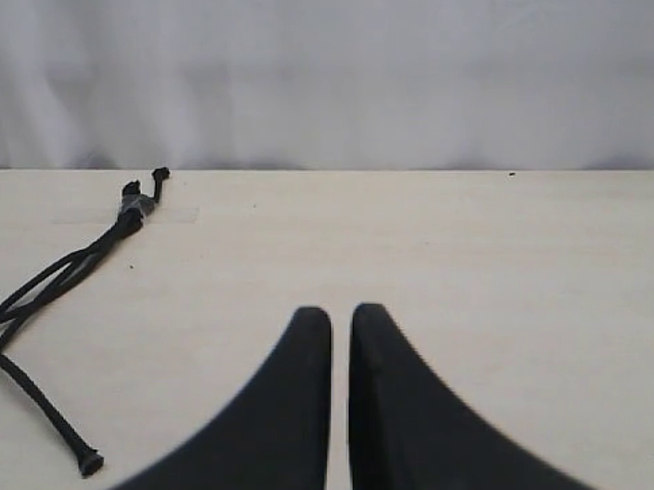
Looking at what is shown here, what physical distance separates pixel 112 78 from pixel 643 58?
54.8 centimetres

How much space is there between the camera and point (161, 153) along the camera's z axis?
2.458 feet

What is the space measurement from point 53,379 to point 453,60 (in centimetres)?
47.6

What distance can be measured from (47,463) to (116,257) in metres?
0.227

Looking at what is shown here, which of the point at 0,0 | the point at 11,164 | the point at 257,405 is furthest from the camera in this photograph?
the point at 11,164

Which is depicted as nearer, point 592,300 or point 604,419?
point 604,419

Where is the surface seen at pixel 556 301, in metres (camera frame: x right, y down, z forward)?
(0.173, 0.042, 0.511)

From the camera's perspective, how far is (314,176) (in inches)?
28.54

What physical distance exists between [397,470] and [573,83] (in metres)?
0.687

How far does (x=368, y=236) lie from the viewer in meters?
0.603

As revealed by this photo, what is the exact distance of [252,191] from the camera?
69.3cm

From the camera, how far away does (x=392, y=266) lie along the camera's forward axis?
559mm

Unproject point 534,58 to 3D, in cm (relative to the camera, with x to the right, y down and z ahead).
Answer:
(21.1, -19.0, 67.1)

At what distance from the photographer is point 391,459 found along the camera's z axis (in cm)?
7.0

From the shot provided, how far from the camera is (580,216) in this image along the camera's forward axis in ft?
2.079

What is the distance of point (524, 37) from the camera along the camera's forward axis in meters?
0.661

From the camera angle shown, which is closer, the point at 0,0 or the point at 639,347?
the point at 639,347

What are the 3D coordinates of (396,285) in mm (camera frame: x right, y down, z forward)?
(55, 32, 534)

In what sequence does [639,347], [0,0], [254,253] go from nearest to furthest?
[639,347], [254,253], [0,0]

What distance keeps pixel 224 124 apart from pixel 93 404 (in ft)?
1.257

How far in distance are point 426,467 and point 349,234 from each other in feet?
1.777

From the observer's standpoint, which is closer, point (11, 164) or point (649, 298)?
point (649, 298)

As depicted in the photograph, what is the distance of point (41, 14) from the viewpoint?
2.204 ft
